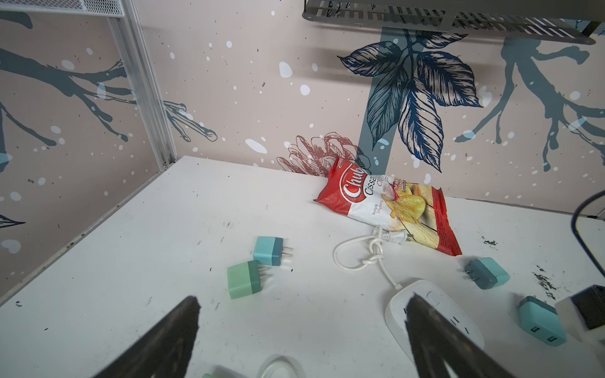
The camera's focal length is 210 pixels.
[request] Are the fingertips left or right of the teal plug at (x=269, y=247) from this viewpoint?
1. right
2. left
[reply] 1.
[request] Looking at the image, are the gripper's fingertips to the left or to the right of the green plug at (x=242, y=273)?
1. right
2. left
[reply] 1.
